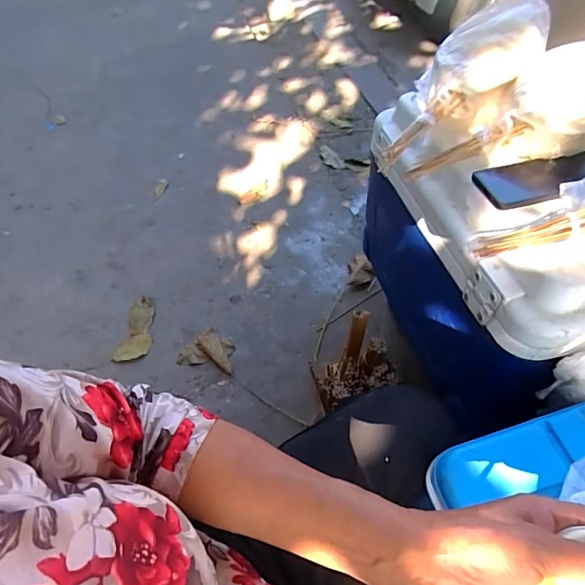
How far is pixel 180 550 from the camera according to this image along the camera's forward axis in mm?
226

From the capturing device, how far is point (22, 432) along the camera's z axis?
20.8cm

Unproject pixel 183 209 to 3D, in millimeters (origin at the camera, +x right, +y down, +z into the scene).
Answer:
(-357, -263, 1390)

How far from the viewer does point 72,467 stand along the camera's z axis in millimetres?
238

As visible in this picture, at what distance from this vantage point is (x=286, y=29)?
6.769ft

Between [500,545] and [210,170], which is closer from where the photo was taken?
[500,545]

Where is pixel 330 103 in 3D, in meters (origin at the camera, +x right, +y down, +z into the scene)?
(0.137, -0.719, 1.749)

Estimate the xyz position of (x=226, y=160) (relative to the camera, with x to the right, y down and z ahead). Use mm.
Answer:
(-244, -461, 1564)

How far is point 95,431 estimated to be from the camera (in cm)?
25.8

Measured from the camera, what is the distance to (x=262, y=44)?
2125 mm

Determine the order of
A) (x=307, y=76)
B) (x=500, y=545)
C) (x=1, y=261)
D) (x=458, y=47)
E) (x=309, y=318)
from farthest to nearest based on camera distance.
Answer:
(x=307, y=76)
(x=1, y=261)
(x=309, y=318)
(x=458, y=47)
(x=500, y=545)

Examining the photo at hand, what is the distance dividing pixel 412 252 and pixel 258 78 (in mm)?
1434

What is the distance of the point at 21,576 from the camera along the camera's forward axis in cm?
15.5

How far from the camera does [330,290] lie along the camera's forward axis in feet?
3.898

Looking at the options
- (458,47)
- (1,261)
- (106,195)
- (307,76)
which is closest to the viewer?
(458,47)

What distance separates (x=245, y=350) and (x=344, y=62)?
1494mm

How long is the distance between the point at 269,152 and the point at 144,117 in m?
0.523

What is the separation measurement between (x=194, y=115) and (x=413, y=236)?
1274mm

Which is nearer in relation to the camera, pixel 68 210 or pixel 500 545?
pixel 500 545

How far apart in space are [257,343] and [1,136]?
1.323 m

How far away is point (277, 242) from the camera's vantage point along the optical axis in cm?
129.5

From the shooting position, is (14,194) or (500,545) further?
(14,194)
